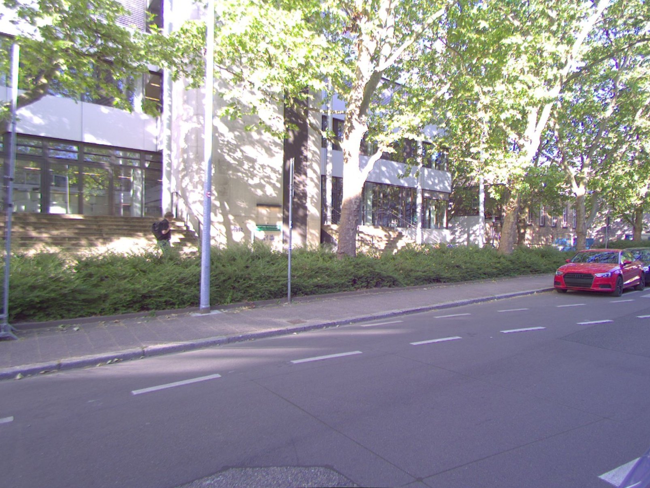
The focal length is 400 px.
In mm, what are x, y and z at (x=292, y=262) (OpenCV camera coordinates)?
(-837, 474, 10607)

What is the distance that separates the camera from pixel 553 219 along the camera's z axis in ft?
170

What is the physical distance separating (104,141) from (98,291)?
536 inches

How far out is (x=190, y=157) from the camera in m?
16.8

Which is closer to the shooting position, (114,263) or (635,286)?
(114,263)

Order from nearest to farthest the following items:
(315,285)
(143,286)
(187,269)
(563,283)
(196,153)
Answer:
(143,286) → (187,269) → (315,285) → (563,283) → (196,153)

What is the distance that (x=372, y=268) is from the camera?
11.2m

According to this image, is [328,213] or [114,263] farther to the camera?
[328,213]

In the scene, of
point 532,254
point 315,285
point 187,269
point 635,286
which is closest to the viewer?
point 187,269

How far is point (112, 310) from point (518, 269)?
14540 millimetres

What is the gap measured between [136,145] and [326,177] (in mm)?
9245

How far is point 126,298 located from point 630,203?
3174cm

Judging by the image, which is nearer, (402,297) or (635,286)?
(402,297)

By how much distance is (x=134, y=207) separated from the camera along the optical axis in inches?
801

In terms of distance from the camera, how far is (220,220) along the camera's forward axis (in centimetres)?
1693

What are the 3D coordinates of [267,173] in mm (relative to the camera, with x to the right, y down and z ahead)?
(-2565, -3015, 18145)

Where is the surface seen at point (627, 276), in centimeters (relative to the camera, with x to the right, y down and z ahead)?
(934, 98, 1200)

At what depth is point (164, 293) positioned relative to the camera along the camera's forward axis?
803cm

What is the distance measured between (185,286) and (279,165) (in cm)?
1094

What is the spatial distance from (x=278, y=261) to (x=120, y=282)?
144 inches

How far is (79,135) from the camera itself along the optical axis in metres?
18.1

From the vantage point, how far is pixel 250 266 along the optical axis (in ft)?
31.8

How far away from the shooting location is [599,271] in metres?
11.6
